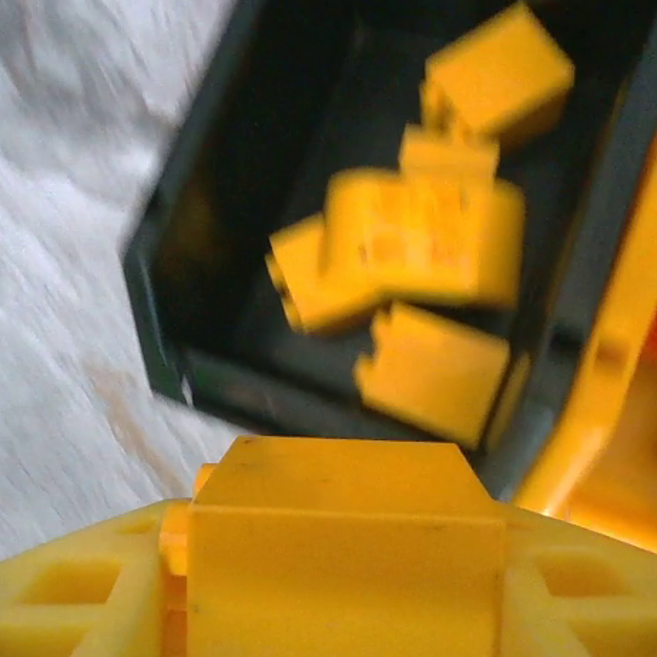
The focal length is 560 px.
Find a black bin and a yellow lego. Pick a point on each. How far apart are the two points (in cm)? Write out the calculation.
Black bin: pixel (309, 93), depth ≈ 20.3 cm
Yellow lego: pixel (499, 86), depth ≈ 18.4 cm
Gap in the image plane ≈ 6.4 cm
Depth gap = 20.3 - 18.4 = 1.9 cm
Total distance = √(gap in the image plane² + depth gap²) = √(6.4² + 1.9²) = 6.7 cm
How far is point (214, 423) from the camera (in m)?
0.22
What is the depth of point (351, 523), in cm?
6.2
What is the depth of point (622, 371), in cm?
12.1
